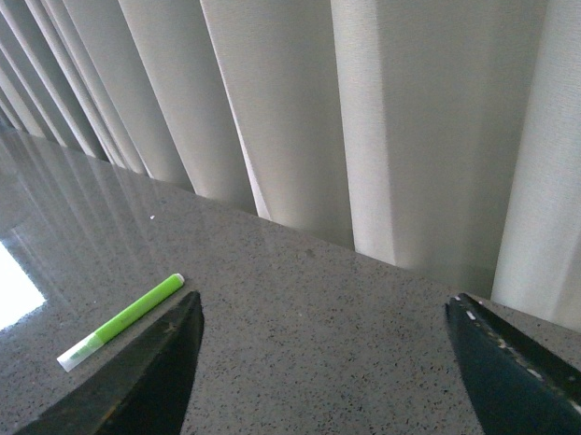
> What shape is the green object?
A long, thin stick
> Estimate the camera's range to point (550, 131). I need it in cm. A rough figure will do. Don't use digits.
Twenty-two centimetres
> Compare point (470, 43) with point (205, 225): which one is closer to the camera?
Point (470, 43)
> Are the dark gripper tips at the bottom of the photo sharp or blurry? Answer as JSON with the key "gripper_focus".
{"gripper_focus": "blurry"}
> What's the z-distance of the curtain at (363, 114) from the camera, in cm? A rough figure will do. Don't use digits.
Twenty-nine centimetres
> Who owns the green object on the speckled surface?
I can't tell from the photo who owns the green object.
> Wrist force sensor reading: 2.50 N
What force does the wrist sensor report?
The wrist sensor reports a force of 2.50 N.
